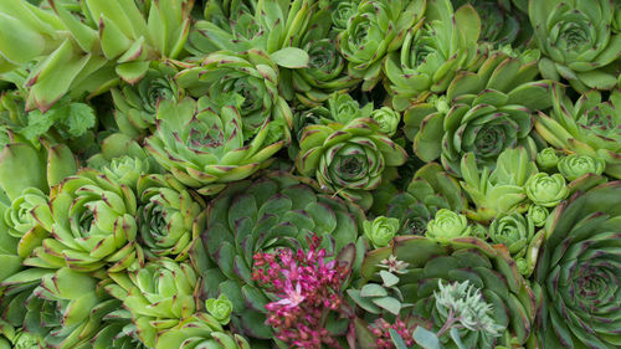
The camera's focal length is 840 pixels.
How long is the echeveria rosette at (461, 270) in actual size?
It's about 9.9 centimetres long.
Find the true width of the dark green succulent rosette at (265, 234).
My estimate is 9.5 centimetres.
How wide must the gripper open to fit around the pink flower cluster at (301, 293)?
Probably around 5.6 centimetres.
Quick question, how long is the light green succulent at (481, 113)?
Roughly 9.2 centimetres at its longest.
